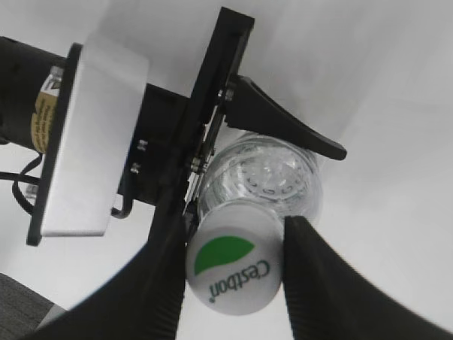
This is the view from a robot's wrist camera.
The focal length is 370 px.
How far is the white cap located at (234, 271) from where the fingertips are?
Roughly 1.5 centimeters.
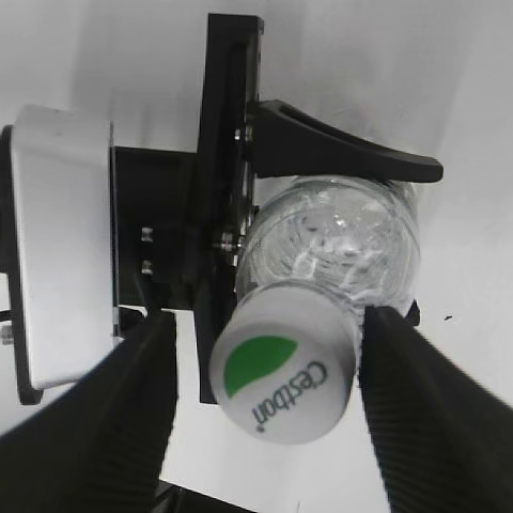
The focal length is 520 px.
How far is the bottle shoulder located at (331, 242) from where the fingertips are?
Roughly 5.2 centimeters.
